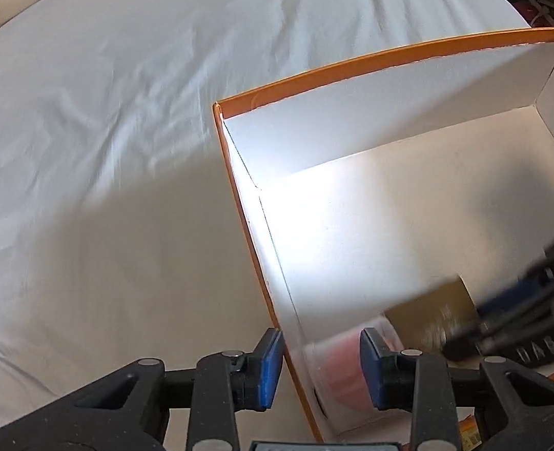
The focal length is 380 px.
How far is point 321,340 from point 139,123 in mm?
276

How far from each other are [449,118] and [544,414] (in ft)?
0.91

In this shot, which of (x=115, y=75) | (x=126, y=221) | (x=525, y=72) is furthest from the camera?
(x=115, y=75)

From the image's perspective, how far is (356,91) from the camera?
230 mm

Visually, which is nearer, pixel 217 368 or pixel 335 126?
pixel 217 368

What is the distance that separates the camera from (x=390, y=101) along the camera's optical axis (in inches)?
9.77

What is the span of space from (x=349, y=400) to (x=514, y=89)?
0.28 metres

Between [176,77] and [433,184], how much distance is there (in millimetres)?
286

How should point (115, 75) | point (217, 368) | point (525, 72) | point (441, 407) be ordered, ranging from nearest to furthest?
1. point (441, 407)
2. point (217, 368)
3. point (525, 72)
4. point (115, 75)

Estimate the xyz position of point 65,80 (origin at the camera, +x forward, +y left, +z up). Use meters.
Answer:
(0.428, 0.290, 0.195)

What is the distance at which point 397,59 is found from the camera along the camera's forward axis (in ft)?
0.69

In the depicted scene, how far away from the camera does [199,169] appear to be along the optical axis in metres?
0.33

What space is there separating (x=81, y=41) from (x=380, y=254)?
51.0cm

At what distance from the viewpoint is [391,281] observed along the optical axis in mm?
258

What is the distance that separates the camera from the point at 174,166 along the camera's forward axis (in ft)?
1.09

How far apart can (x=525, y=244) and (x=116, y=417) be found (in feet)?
0.96

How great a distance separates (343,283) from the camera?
263mm

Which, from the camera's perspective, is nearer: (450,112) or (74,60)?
(450,112)

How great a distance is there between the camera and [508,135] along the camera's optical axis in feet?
0.94

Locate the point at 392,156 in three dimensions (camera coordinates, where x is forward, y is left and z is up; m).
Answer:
(0.296, -0.093, 0.057)

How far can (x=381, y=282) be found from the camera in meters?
0.26

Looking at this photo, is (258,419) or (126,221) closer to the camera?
(258,419)

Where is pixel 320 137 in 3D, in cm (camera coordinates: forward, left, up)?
(26.7, -3.0, 6.3)
